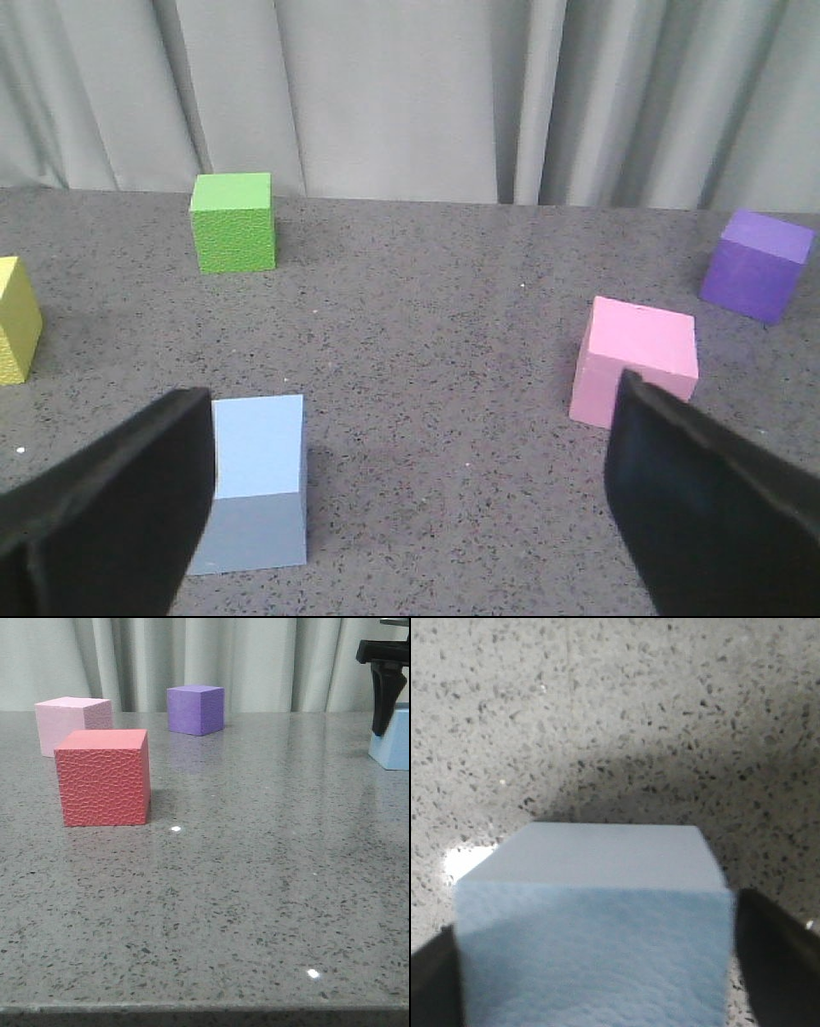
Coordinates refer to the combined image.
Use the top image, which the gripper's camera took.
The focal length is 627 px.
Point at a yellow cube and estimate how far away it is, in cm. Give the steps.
Pixel: (16, 317)
Edge pixels: (21, 263), (21, 383)
Apparent size = 383 - 263 = 120 px
True size ≈ 8.1 cm
Depth = focal length × true size / apparent size = 627 × 8.1 / 120 = 42.3 cm
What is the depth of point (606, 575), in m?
0.327
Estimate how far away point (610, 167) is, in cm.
65.5
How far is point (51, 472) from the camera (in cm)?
7.3
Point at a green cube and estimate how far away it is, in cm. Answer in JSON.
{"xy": [234, 221], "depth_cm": 49.8}
